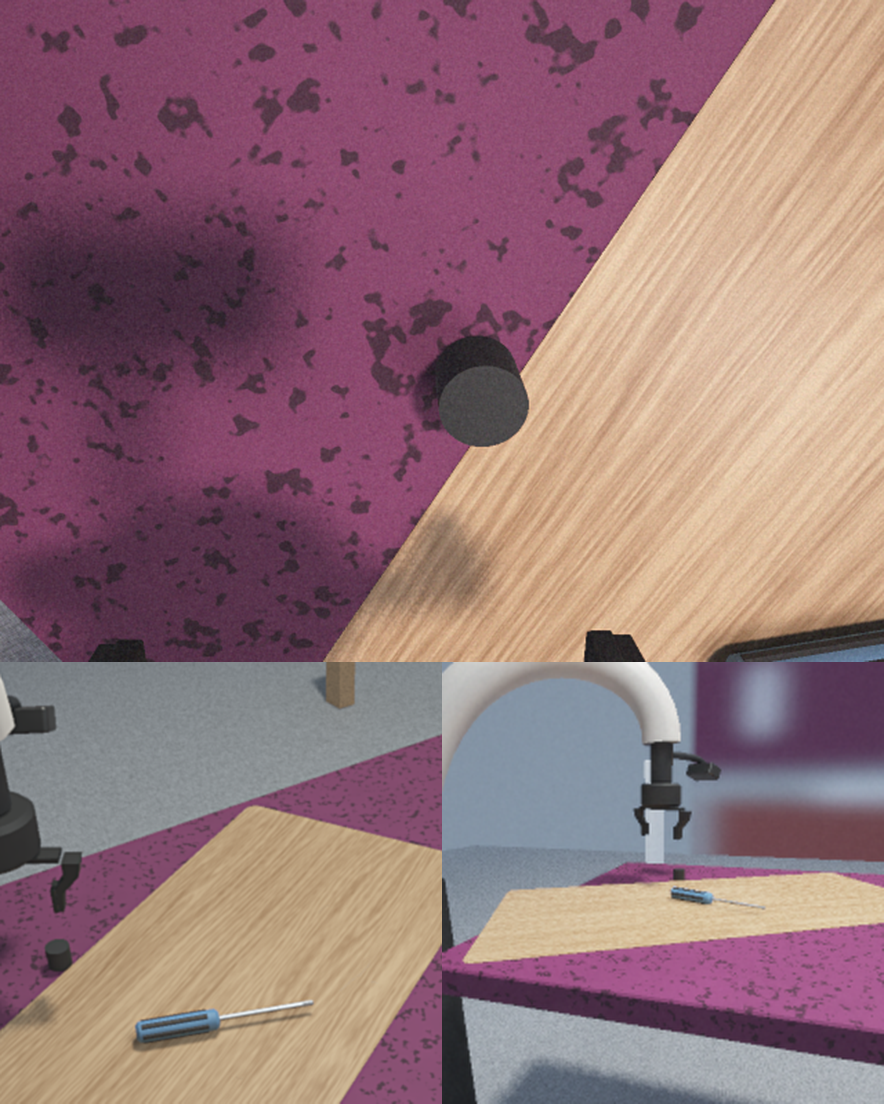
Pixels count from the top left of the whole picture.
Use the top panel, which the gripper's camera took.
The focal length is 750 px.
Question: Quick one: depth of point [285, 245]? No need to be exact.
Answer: Its depth is about 20 centimeters.

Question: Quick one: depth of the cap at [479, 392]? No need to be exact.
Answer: Its depth is about 20 centimeters.

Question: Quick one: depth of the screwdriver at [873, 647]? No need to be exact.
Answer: Its depth is about 25 centimeters.

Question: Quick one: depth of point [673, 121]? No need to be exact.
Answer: Its depth is about 20 centimeters.

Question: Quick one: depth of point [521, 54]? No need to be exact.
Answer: Its depth is about 19 centimeters.

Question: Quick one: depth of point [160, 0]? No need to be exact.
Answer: Its depth is about 18 centimeters.

